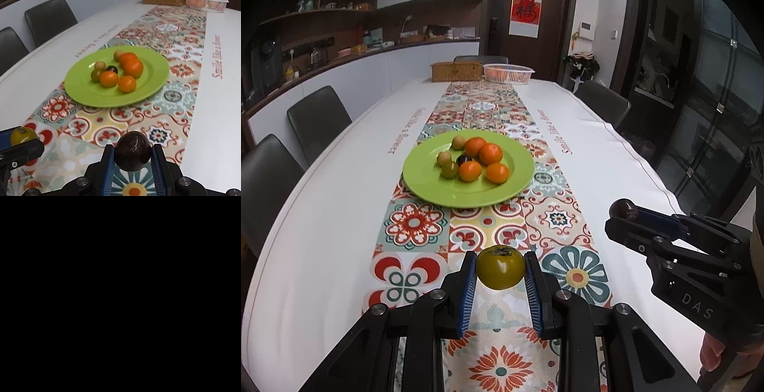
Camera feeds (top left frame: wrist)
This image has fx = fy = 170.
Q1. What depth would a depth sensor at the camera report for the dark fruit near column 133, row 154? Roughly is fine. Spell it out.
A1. Four inches

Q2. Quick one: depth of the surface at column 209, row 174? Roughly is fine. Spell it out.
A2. Seven inches

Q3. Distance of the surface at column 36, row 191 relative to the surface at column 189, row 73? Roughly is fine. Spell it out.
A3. Fourteen inches

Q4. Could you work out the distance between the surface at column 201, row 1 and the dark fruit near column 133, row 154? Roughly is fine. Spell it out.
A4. Thirty-seven inches

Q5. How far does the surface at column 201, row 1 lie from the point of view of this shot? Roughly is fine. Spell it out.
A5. Twenty-nine inches

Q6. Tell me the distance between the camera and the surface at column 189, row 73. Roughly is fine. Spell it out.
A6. Fourteen inches

